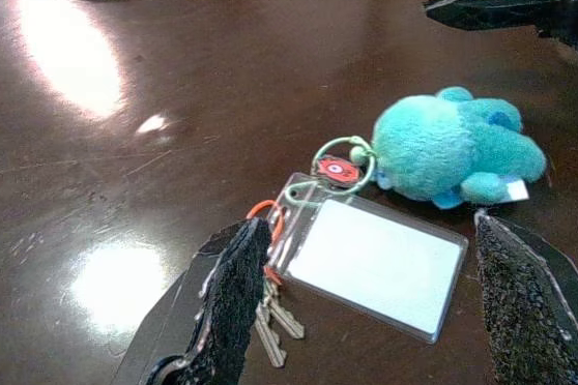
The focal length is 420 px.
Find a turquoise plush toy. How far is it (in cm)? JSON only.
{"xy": [457, 146], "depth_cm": 22.2}
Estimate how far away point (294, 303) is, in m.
0.21
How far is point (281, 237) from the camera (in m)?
0.23
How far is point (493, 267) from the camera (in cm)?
10.0
